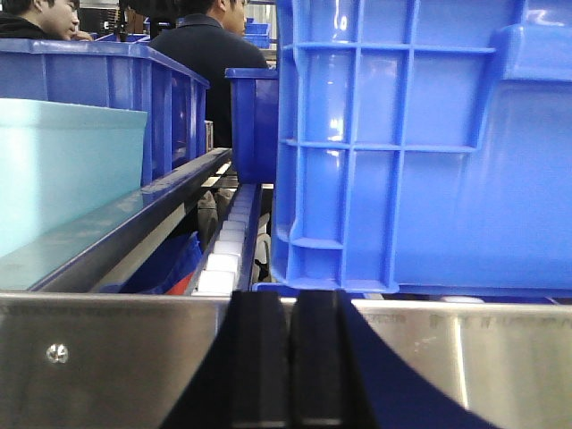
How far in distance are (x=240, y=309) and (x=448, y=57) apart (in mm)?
185

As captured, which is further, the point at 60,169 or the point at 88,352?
the point at 60,169

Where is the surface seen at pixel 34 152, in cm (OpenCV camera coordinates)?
(-15.9, -3.0, 28.3)

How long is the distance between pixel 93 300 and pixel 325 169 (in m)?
0.134

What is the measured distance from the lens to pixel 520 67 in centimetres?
22.1

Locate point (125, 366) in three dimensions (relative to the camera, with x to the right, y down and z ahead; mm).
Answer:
(-68, 71, 189)

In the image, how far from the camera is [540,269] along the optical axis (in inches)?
10.73

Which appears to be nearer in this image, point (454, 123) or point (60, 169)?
point (454, 123)

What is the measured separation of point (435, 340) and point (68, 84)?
17.69 inches

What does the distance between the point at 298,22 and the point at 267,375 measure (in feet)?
0.622

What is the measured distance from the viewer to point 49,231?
11.95 inches

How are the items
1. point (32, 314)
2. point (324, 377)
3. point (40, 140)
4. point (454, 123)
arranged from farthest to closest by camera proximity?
1. point (40, 140)
2. point (454, 123)
3. point (32, 314)
4. point (324, 377)

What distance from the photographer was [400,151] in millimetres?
237

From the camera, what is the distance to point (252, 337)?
8.9 centimetres

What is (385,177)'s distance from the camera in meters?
0.244

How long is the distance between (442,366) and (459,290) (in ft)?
0.258

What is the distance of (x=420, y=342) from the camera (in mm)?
202

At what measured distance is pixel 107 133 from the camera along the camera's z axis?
395 millimetres

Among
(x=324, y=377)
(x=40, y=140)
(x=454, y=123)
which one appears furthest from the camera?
(x=40, y=140)

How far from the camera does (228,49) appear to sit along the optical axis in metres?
1.184

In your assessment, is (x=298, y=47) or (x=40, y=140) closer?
(x=298, y=47)

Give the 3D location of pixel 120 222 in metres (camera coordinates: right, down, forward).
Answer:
(-0.127, 0.018, 0.341)

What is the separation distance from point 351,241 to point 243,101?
0.431m
